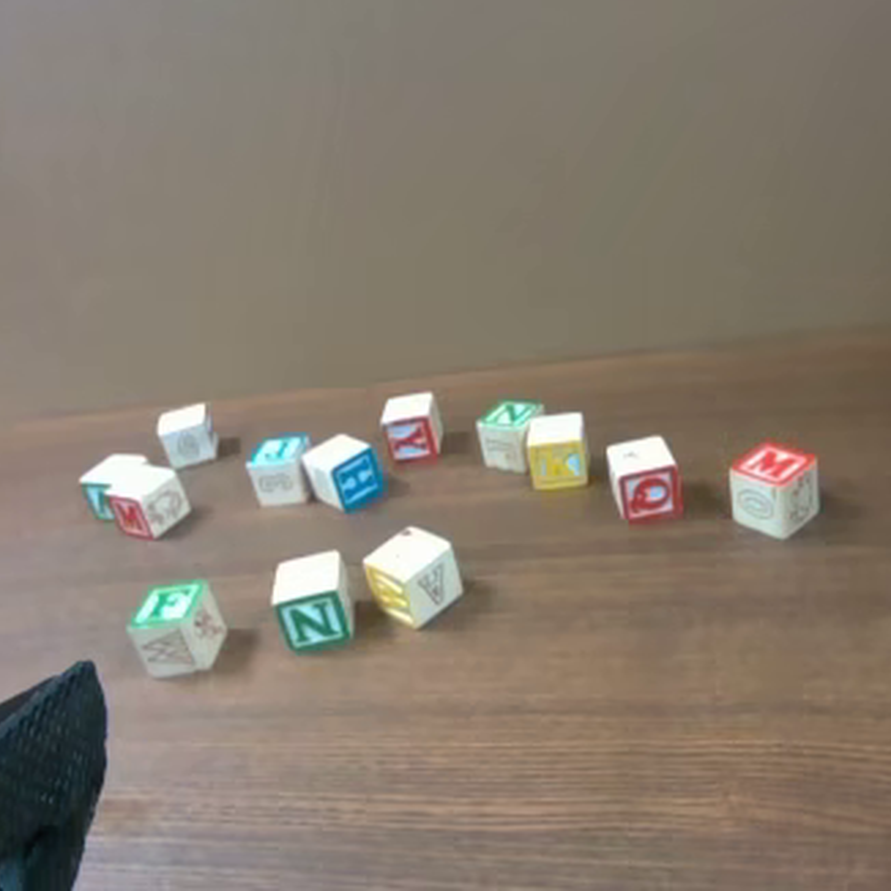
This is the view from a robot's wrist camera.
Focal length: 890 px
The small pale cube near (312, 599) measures 34 millimeters across.
